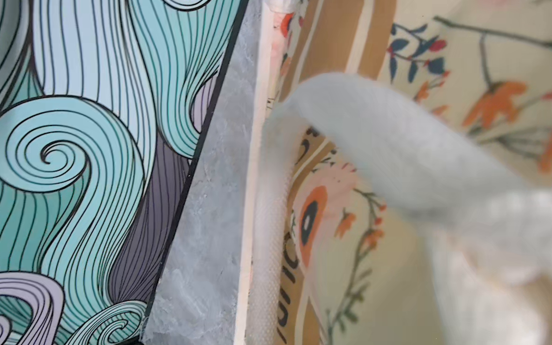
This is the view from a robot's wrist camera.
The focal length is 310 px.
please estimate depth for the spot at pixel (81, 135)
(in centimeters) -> approximately 49.7 centimeters
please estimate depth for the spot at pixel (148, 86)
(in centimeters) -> approximately 51.8 centimeters
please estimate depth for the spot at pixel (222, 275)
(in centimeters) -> approximately 56.6 centimeters
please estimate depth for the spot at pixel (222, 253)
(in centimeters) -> approximately 56.3 centimeters
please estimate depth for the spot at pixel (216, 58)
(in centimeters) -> approximately 55.7 centimeters
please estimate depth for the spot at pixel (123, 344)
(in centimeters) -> approximately 76.3 centimeters
